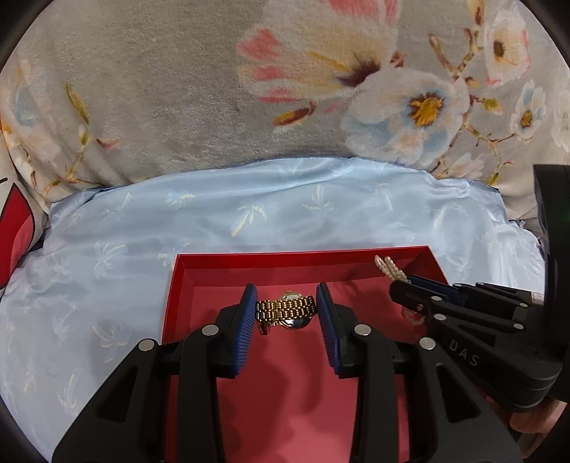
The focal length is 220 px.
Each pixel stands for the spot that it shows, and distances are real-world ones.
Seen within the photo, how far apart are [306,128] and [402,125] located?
0.485 ft

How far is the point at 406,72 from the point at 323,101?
121 millimetres

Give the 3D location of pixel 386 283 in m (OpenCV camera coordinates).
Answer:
(0.109, 0.056, 0.212)

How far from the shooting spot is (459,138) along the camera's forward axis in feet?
0.903

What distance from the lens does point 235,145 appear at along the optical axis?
273 millimetres

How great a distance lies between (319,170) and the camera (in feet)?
0.949

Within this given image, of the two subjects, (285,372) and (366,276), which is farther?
(366,276)

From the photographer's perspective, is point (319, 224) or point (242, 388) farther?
point (319, 224)

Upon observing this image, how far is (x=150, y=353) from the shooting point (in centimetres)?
6.1

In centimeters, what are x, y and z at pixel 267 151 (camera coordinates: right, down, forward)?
(-2.4, -11.0, 29.0)

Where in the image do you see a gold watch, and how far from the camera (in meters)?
(285, 310), 0.118 meters

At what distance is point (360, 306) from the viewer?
194mm

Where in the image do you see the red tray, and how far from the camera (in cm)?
[303,260], 18.3 cm

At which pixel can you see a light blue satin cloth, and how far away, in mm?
(285, 206), 249 mm

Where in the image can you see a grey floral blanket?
(249, 89)

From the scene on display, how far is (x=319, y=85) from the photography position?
21.3cm

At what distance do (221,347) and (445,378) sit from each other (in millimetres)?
83

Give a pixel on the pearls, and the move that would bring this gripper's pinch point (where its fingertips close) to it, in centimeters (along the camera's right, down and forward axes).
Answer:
(386,267), offset (8.5, -0.4, 3.8)

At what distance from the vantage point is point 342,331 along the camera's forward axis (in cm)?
7.8

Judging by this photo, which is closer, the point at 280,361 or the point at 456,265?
the point at 280,361

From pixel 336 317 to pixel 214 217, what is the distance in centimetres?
18.6

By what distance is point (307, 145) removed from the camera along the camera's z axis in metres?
0.290
